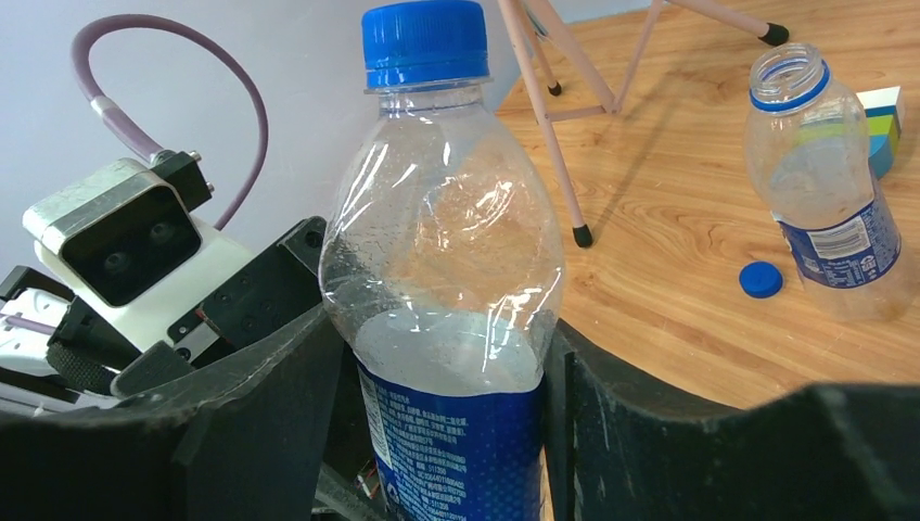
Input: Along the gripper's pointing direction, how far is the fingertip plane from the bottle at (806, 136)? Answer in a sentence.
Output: The approach depth from the fingertips to the bottle at (806, 136) is about 4.1 inches.
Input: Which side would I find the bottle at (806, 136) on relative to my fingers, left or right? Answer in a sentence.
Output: In this image, the bottle at (806, 136) sits on the gripper's right.
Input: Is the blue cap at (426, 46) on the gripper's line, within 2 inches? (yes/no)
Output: no
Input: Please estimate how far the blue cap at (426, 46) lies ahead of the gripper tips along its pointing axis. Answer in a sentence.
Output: The remaining forward travel before the fingers are even with the blue cap at (426, 46) is 0.6 inches.
